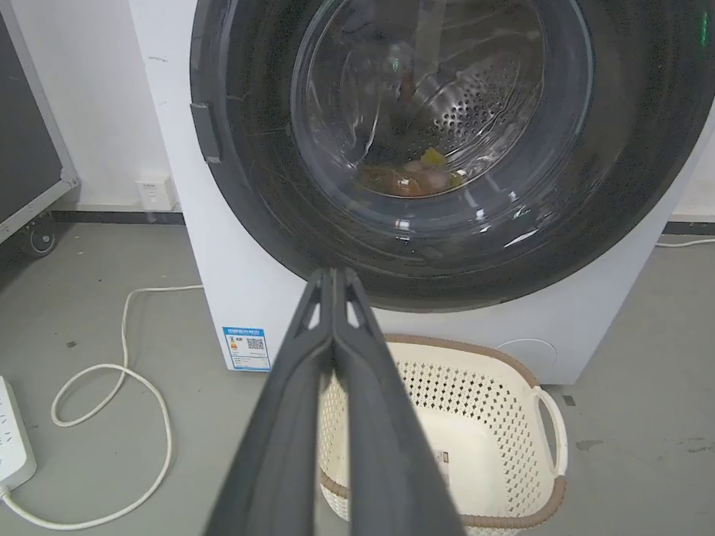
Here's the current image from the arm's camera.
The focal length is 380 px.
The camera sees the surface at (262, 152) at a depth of 402 millimetres.
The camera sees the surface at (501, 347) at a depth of 602 millimetres.
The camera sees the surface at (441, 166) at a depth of 467 millimetres.
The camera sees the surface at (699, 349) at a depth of 757 millimetres.
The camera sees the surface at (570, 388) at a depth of 691 millimetres.
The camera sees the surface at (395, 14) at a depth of 368 millimetres.
